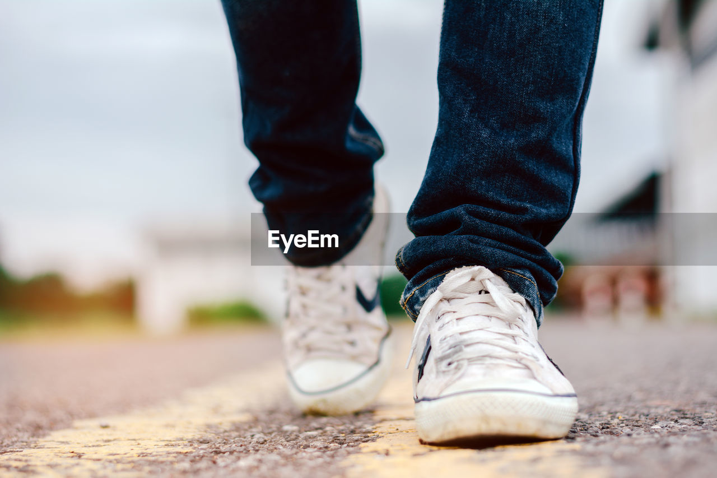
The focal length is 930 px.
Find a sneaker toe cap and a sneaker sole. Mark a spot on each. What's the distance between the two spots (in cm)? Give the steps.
Sneaker toe cap: at (497, 386), depth: about 59.6 cm
Sneaker sole: at (494, 416), depth: about 58.6 cm
Difference in the image plane: about 1.8 cm
Depth difference = 59.6 - 58.6 = 1.0 cm
Distance = sqrt(difference in the image plane^2 + depth difference^2) = sqrt(1.8^2 + 1.0^2) = 2.1 cm
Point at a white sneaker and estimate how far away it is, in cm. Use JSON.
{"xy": [338, 330], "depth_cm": 86.6}
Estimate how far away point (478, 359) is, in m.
0.62
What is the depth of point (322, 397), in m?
0.82
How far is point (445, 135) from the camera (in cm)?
68.2
